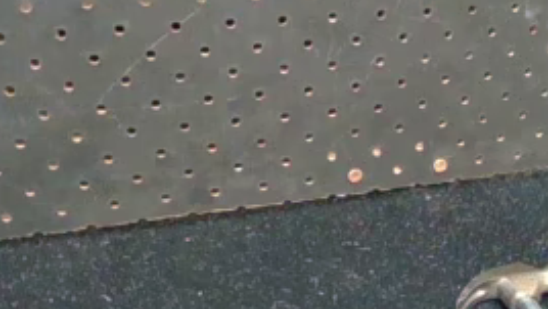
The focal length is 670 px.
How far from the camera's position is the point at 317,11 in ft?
1.071

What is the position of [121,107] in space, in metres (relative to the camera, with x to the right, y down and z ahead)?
(-0.072, -0.022, 0.328)

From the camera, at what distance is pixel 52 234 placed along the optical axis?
0.349 meters

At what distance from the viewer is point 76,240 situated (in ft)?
1.134

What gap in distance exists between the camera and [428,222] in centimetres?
35.4

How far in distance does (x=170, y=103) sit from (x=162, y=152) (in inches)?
1.03

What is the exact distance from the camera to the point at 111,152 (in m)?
0.336

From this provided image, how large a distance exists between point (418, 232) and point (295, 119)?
8.7 centimetres

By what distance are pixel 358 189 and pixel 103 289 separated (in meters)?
0.145

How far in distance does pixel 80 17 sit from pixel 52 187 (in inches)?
3.36

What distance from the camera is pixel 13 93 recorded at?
315 mm

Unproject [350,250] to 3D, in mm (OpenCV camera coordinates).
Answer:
(39, 48, 335)

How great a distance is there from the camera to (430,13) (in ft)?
1.109

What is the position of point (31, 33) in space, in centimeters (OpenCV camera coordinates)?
(-10.6, -5.3, 30.6)

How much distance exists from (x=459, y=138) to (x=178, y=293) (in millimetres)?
176

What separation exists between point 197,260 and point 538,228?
0.589 feet

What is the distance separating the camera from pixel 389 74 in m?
0.348

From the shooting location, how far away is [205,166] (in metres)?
0.349
